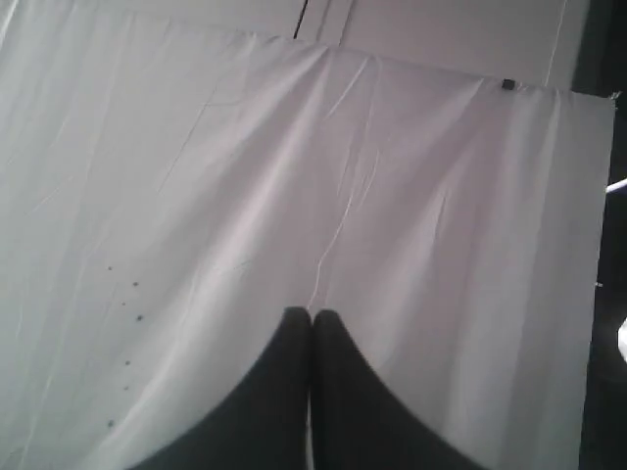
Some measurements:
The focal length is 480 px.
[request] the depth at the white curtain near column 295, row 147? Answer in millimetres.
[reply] Roughly 513 millimetres.
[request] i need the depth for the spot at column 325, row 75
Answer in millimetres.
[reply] 538 millimetres, roughly.
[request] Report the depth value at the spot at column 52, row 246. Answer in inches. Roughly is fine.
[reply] 20 inches, roughly.
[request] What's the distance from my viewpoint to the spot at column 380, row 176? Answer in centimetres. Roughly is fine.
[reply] About 49 centimetres.
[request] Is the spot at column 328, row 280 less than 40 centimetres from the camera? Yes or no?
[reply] no
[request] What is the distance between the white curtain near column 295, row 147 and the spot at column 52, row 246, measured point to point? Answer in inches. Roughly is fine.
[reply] Close to 11 inches.
